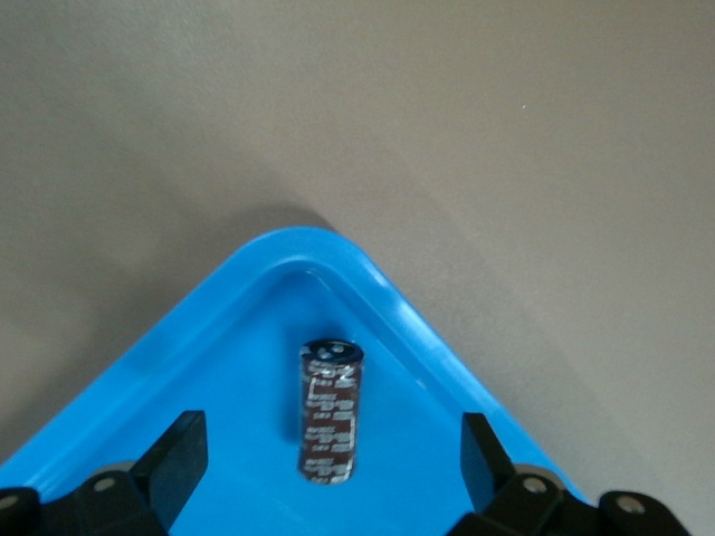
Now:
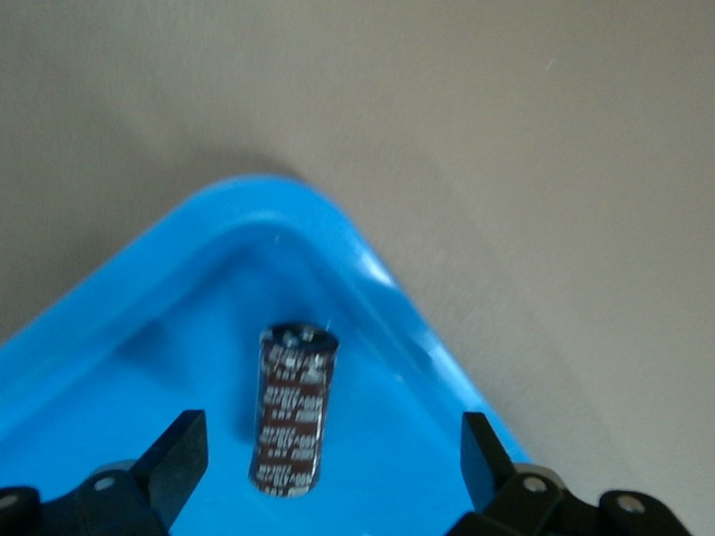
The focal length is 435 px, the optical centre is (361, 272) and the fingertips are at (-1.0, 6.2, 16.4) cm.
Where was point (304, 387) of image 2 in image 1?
[338, 392]
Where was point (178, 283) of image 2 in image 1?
[231, 314]
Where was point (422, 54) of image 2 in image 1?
[416, 109]
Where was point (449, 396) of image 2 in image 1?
[462, 394]
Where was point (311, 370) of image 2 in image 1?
[343, 377]
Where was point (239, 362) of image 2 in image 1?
[284, 374]
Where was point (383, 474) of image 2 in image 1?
[411, 462]
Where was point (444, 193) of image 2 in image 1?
[443, 221]
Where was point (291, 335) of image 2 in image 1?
[324, 350]
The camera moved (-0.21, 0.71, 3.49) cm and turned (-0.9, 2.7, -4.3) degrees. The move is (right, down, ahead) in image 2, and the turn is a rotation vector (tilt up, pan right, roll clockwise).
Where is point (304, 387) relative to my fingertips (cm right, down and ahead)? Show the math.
Same point in image 1: (338, 392)
Lens distortion: small
Without the rotation = (338, 392) rotated by (0.9, -2.7, 4.3) degrees = (309, 382)
Parallax in x = 309 - 304 = 5 px, too small to triangulate
Depth ≈ 15.5 cm
Right of the camera = (x - centre x) × depth / focal length = (304 - 361) × 15.5 / 435 = -2.0 cm
Down from the camera = (y - centre y) × depth / focal length = (387 - 272) × 15.5 / 435 = 4.1 cm
Offset = (right, down, depth) - fingertips = (-2.0, 4.1, 15.5) - (-1.0, 6.2, 16.4) = (-1.0, -2.1, -0.9) cm
Would closing now pinch that exact spot? no
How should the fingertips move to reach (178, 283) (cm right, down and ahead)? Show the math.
Same point in image 1: (231, 314)
Lens distortion: small
Without the rotation = (231, 314) rotated by (0.9, -2.7, 4.3) degrees = (206, 297)
Parallax in x = 206 - 178 = 28 px
Pixels from centre = 206 - 361 = -155 px
Depth = (focal length × move right - pixels from centre × move ahead) / parallax = (435 × (-0.21) - (-155) × 3.49) / 28 = (-91.35 - (-540.95)) / 28 = 449.6 / 28 = 16.1 cm
Right of the camera = (x - centre x) × depth / focal length = (178 - 361) × 16.1 / 435 = -6.8 cm
Down from the camera = (y - centre y) × depth / focal length = (283 - 272) × 16.1 / 435 = 0.4 cm
Offset = (right, down, depth) - fingertips = (-6.8, 0.4, 16.1) - (-1.0, 6.2, 16.4) = (-5.8, -5.8, -0.3) cm
Would closing now pinch that exact spot? no
